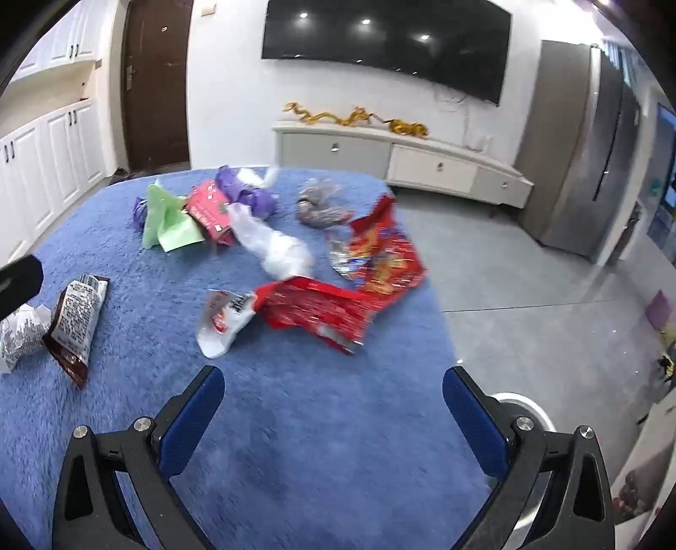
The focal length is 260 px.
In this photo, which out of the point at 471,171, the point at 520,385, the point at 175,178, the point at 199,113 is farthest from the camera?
the point at 471,171

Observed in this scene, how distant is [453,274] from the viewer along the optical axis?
1.054 meters

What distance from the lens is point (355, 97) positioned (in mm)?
1209

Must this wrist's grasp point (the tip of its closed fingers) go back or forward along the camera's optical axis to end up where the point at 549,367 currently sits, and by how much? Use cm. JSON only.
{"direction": "forward", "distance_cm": 60.1}

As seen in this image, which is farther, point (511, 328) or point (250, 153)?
point (250, 153)

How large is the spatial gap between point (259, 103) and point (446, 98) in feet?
3.887

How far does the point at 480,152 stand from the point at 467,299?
4.397ft

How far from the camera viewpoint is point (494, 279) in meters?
1.090

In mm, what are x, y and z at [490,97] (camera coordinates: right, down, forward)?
(1061, -1336, 1128)

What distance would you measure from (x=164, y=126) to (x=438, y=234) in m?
2.294

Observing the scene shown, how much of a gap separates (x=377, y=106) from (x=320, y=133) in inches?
19.40

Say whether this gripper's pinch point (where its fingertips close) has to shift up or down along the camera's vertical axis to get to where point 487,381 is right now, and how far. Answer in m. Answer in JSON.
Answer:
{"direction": "down", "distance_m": 0.235}

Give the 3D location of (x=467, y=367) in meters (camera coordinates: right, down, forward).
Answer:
(0.417, 0.226, 0.711)

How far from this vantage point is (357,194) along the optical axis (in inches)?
12.15

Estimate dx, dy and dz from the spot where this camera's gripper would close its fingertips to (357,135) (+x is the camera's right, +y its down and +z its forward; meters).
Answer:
(0.119, -0.853, 1.022)

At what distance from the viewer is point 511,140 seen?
1.422 meters

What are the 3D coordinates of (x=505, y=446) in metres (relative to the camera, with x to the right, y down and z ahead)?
(0.051, 0.045, 0.055)

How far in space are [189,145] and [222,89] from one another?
42.3 cm

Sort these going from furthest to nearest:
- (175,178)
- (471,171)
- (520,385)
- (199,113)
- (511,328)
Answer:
(471,171) > (199,113) > (511,328) > (520,385) > (175,178)

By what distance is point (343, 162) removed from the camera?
4.103ft

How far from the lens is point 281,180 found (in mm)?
316

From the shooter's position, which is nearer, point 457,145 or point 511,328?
point 511,328

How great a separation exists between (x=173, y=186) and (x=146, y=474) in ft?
1.177

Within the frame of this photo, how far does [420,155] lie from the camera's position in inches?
49.68

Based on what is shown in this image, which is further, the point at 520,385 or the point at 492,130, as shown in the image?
the point at 492,130

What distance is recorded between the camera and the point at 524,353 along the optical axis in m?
0.768

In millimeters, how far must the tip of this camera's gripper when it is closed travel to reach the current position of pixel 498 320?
999
